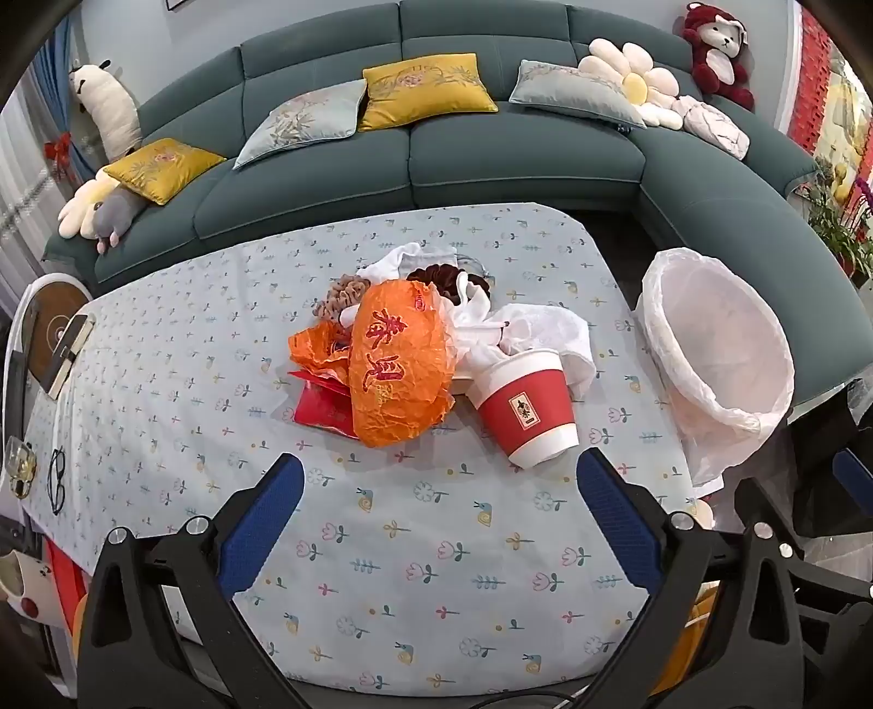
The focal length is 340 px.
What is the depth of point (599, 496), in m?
0.091
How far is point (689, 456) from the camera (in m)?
0.275
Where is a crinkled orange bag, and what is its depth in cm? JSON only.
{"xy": [401, 365], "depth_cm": 24.6}
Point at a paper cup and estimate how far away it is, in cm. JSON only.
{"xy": [519, 397], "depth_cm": 25.4}
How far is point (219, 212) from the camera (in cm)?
79.1
